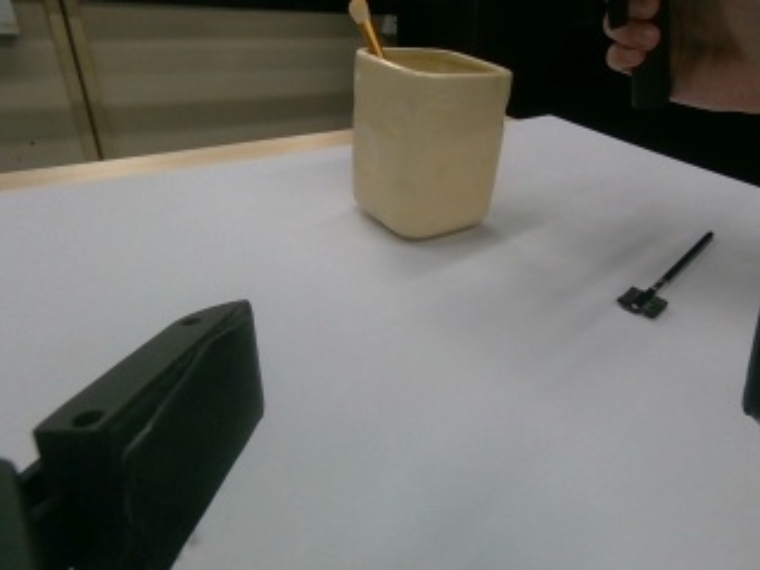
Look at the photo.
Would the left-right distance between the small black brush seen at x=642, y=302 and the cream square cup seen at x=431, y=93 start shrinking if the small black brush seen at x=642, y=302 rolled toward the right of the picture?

No

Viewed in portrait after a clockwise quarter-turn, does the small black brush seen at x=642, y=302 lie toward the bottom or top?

Bottom

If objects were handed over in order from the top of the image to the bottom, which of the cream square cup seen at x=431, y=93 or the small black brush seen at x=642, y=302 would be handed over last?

The small black brush

